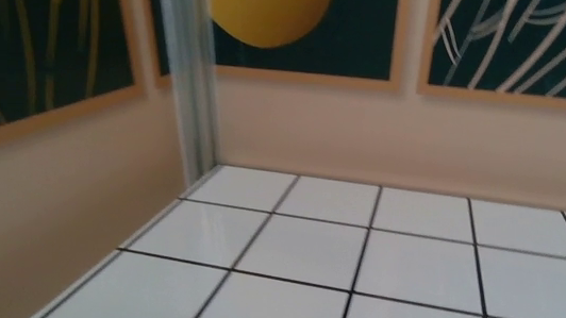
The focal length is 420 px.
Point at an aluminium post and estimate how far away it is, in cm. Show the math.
Pixel: (194, 69)
Endpoints: (170, 74), (214, 69)
Size in pixels = √((214 - 170)² + (74 - 69)²) = 44 px
Physical size ≈ 5.3 cm
Depth = focal length · physical size / size in pixels = 420 · 5.3 / 44 = 50.6 cm
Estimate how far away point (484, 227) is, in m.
0.422
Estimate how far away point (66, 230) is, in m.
0.349
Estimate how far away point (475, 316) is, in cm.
30.8
